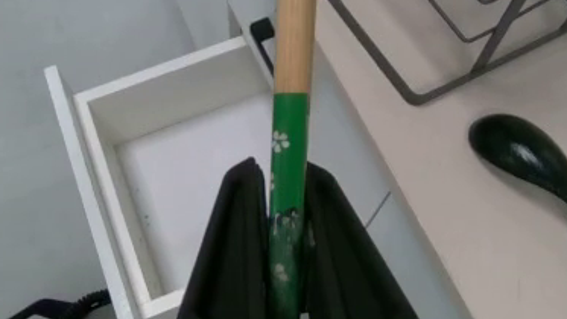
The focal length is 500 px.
**Work out which of the chopstick at (289, 97) and the spot at (216, 56) is closer to the camera. Return JSON.**
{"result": "chopstick at (289, 97)"}

**The spot at (146, 240) vs the spot at (517, 292): is the first one nearer the camera? Return JSON.**
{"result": false}

**farther from camera: the spot at (291, 135) or the spot at (120, 169)? Return JSON.**
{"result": "spot at (120, 169)"}

**How far off is the spot at (20, 260) from whoever took this picture in centimeters? Return JSON.**
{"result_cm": 111.0}

